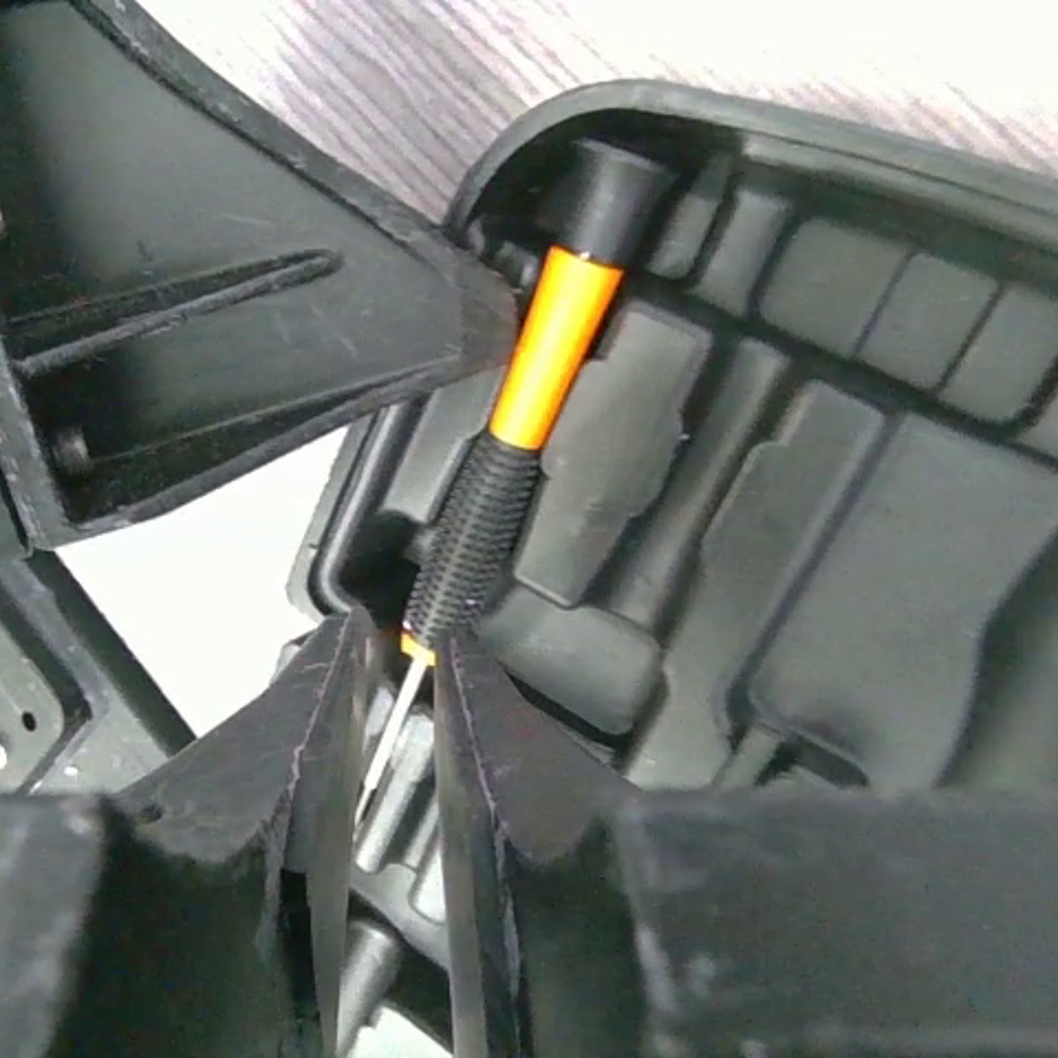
### Would the ribbed grip be narrow enough for fingers opened to 3 cm? (yes/no)
Yes.

### Considering the location of the screwdriver at (613, 186), what displacement along the camera's left/right, up/down and forward/back would the ribbed grip at (490, 494) need to reach it? [cm] Positive means right and up and forward.
1.6, 4.4, -2.2

